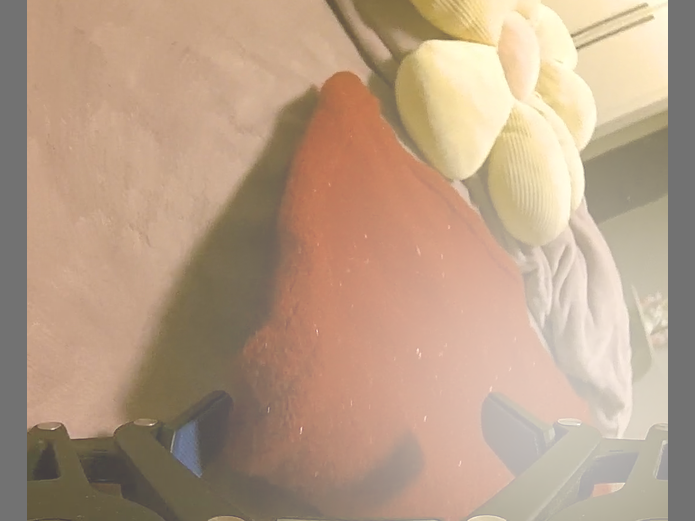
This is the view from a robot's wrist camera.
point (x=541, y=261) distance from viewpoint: 0.554m.
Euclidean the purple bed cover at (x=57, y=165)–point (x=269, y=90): 0.160m.
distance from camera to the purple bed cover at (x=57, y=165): 0.125m.
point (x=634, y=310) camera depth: 1.988m.
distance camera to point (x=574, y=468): 0.072m.
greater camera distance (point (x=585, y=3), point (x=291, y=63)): Point (x=585, y=3).
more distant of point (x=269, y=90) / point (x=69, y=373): Point (x=269, y=90).
